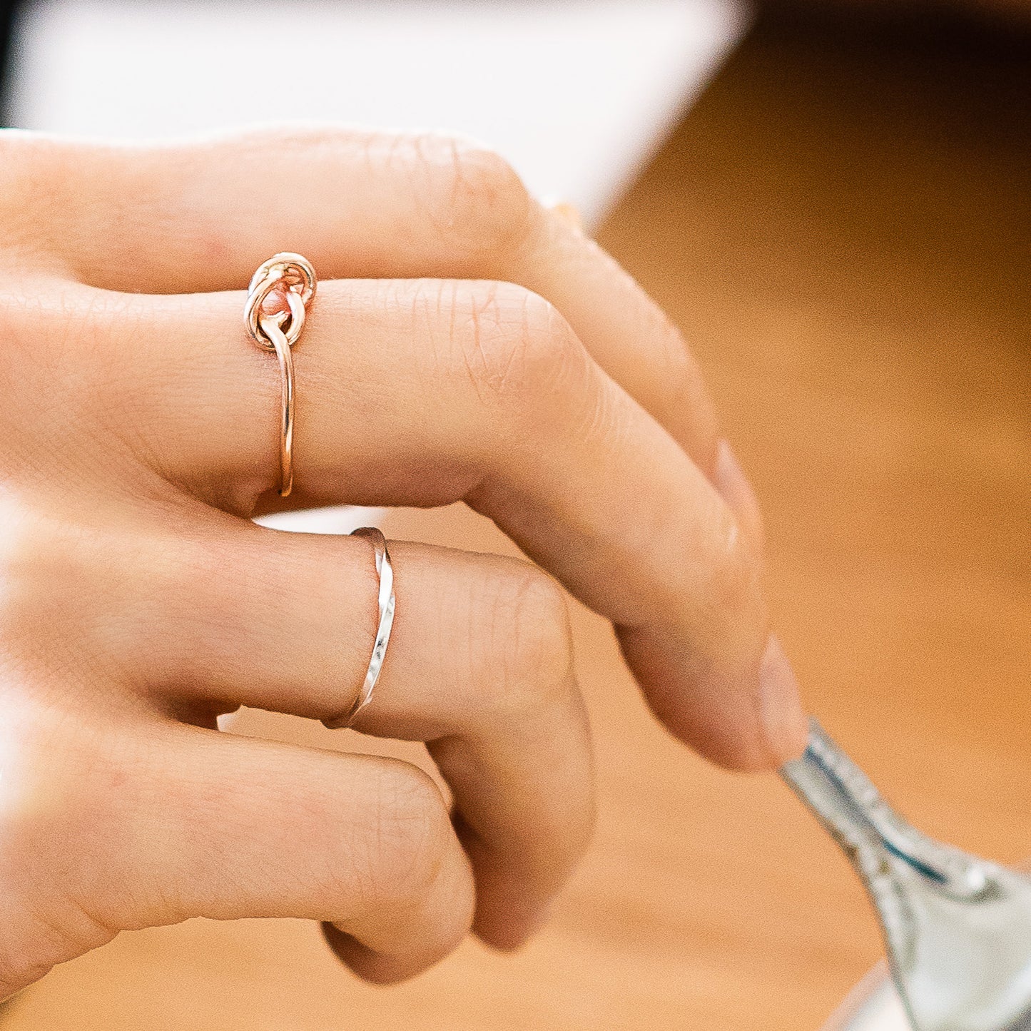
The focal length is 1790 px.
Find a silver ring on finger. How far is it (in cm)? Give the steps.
Position in the image: (380, 629)
Opposite edges: (347, 726), (384, 539)
Size in pixels = √((384 − 347)² + (726 − 539)²) = 191 px
Actual size ≈ 1.6 cm
Depth = focal length × actual size / size in pixels = 1790 × 1.6 / 191 = 15.0 cm
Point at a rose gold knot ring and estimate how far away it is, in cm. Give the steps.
Position in the image: (280, 334)
Opposite edges: (278, 254), (285, 495)
Size in pixels = √((285 − 278)² + (495 − 254)²) = 241 px
Actual size ≈ 2.0 cm
Depth = focal length × actual size / size in pixels = 1790 × 2.0 / 241 = 14.9 cm
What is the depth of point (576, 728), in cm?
16.1
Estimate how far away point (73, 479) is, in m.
0.147
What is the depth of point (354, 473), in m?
0.152
